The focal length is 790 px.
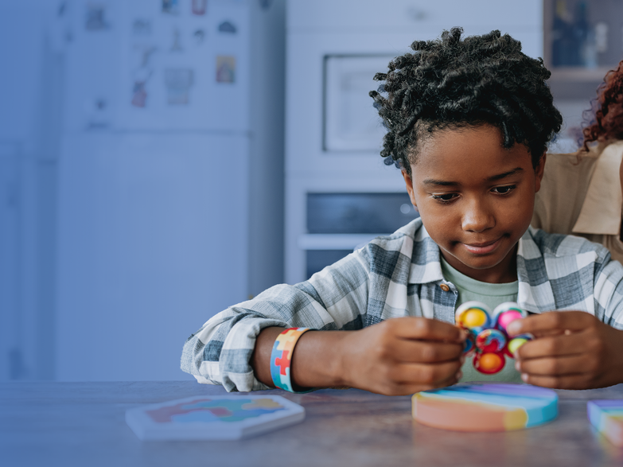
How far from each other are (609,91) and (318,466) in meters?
1.31

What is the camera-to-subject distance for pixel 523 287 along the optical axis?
1.24m

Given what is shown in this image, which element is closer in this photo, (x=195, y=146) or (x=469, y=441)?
(x=469, y=441)

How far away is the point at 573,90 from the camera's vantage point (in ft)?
11.2

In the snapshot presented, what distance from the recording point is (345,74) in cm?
310

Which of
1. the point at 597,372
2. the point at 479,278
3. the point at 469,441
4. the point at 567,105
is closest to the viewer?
the point at 469,441

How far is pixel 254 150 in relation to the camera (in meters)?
3.02

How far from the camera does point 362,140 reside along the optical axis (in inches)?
122

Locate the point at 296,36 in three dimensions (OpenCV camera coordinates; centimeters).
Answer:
(-6, -77, 309)

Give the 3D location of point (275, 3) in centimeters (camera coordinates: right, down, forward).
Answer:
(-15, -94, 324)

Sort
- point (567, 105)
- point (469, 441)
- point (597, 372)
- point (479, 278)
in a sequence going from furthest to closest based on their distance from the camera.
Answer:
point (567, 105) > point (479, 278) > point (597, 372) > point (469, 441)

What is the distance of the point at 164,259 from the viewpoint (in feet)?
9.78

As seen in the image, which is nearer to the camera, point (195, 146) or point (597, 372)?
point (597, 372)

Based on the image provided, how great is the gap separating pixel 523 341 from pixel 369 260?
1.32ft

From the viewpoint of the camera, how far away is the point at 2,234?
3.01 m

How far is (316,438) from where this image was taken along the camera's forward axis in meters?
0.72

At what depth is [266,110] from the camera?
313 cm

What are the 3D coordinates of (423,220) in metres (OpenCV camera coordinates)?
(0.16, -0.02, 1.14)

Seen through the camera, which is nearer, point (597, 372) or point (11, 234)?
point (597, 372)

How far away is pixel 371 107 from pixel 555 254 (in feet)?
6.25

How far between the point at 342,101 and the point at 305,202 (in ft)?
1.38

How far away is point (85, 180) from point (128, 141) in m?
0.22

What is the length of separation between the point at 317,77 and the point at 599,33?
1.21 meters
